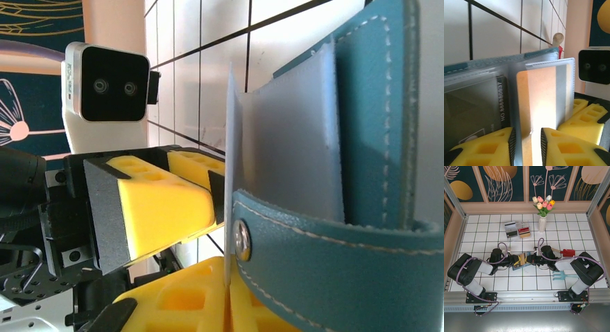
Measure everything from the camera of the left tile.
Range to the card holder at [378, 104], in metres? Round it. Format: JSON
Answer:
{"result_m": 0.07}
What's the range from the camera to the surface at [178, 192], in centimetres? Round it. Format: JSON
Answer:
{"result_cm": 11}
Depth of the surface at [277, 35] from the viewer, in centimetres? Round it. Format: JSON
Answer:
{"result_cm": 17}
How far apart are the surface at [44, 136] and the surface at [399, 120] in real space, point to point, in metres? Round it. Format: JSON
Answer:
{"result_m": 0.66}
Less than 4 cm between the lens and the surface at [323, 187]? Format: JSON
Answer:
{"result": false}
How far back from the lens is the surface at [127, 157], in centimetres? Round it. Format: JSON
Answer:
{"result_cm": 15}
